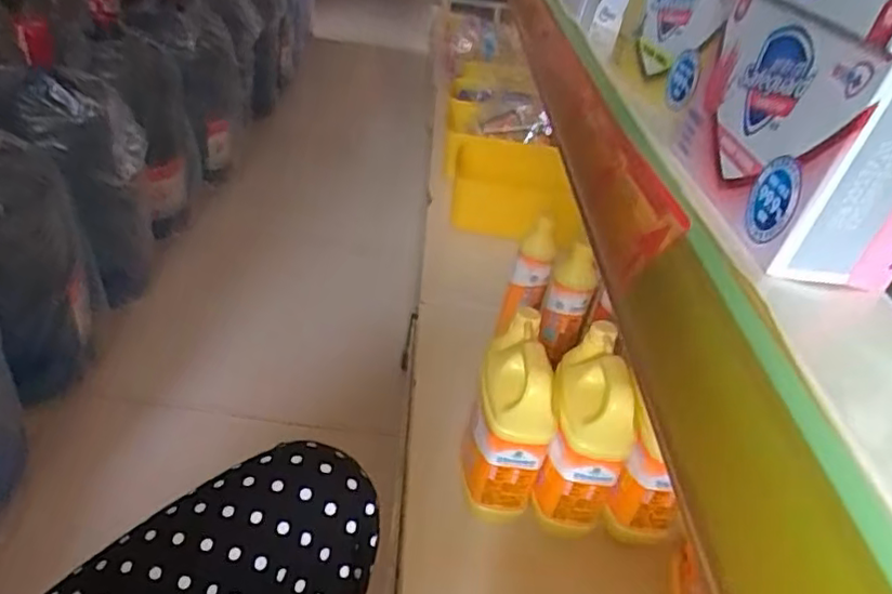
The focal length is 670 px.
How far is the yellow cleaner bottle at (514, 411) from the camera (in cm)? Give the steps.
Endpoints: (536, 310), (492, 514)
Physical size: about 23.0 cm
Size in pixels = sqrt((536 - 492)^2 + (514 - 310)^2) = 209 px
Distance from the camera = focal length * physical size / size in pixels = 670 * 23.0 / 209 = 73.7 cm
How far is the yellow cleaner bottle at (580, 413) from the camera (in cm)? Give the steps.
Endpoints: (610, 321), (572, 531)
Physical size: about 23.6 cm
Size in pixels = sqrt((610 - 572)^2 + (531 - 321)^2) = 213 px
Distance from the camera = focal length * physical size / size in pixels = 670 * 23.6 / 213 = 74.2 cm
